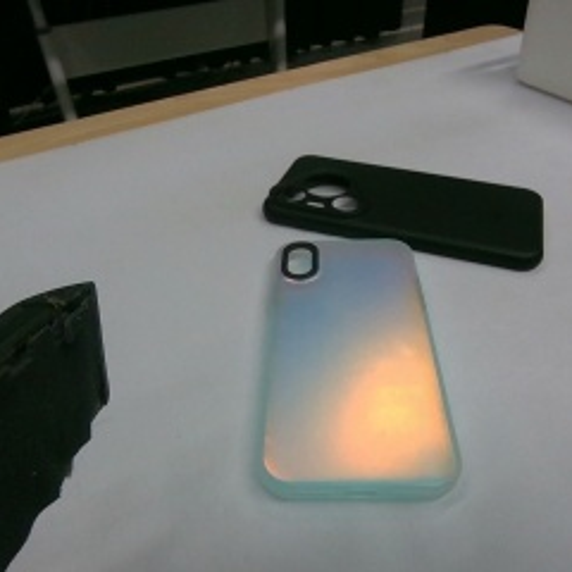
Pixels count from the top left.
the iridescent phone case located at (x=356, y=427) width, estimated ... 7.4 cm.
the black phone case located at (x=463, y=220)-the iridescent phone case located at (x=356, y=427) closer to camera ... The iridescent phone case.
